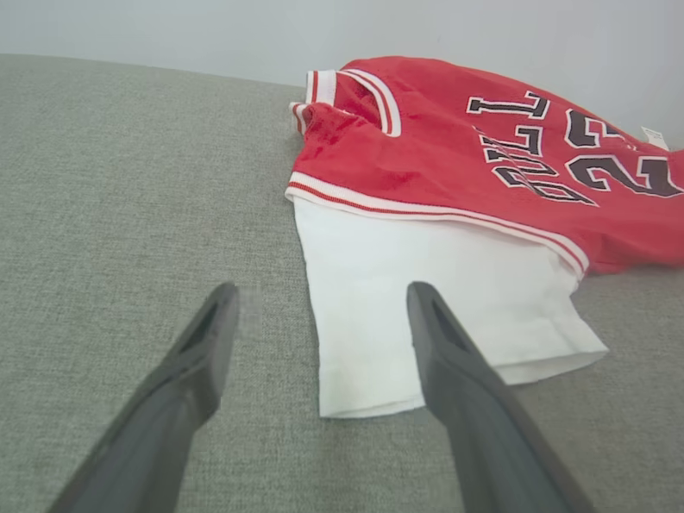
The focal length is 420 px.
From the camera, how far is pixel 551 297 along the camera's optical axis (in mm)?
193

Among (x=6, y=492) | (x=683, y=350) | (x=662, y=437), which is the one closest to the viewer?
(x=6, y=492)

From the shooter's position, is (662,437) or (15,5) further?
(15,5)

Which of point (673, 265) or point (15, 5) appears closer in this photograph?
point (673, 265)

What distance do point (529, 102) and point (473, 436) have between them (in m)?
0.341

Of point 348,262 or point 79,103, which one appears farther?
point 79,103

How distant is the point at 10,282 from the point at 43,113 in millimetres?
164

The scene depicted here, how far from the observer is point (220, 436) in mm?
140

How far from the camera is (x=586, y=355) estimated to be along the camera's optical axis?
0.617 feet

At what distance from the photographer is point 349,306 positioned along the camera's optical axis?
184mm

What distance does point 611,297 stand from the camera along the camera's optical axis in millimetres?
229

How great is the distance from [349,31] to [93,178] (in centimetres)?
44.7

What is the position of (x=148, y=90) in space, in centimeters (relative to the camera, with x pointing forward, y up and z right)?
(32.8, 13.3, -15.5)

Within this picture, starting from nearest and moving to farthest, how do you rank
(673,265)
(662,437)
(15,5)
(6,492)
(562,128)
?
1. (6,492)
2. (662,437)
3. (673,265)
4. (562,128)
5. (15,5)

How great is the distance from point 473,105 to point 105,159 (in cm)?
27.4

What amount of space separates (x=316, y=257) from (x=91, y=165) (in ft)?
0.474

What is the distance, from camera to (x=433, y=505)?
0.140 metres

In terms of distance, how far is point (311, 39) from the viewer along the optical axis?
22.02 inches

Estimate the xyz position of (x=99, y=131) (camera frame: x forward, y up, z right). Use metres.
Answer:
(0.259, 0.081, -0.156)

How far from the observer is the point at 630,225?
0.805 ft

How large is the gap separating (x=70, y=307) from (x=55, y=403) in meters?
0.043

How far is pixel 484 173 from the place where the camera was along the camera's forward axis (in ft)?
0.939

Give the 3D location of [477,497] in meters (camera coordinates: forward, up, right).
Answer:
(0.066, -0.040, 0.022)
